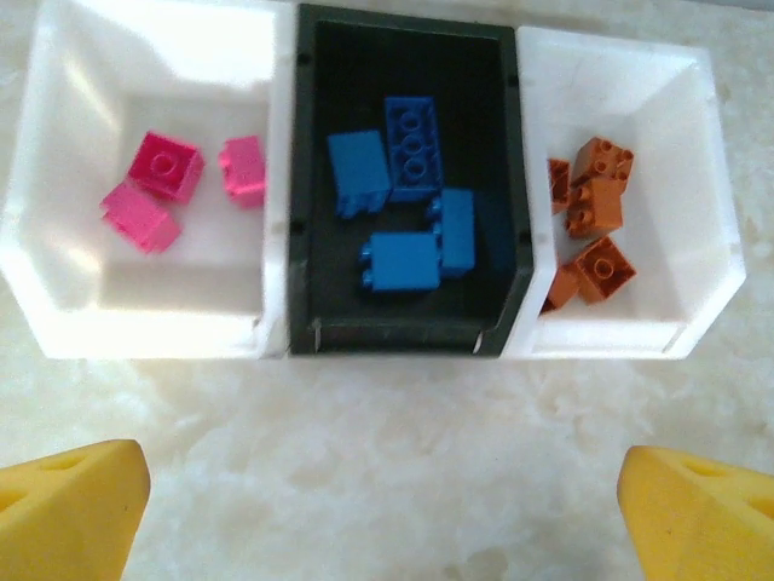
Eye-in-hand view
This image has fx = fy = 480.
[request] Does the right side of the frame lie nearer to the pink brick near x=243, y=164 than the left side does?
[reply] no
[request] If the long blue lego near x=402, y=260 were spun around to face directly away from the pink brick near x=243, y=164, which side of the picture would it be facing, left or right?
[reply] right
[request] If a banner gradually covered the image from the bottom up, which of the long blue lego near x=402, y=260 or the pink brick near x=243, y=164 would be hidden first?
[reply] the long blue lego
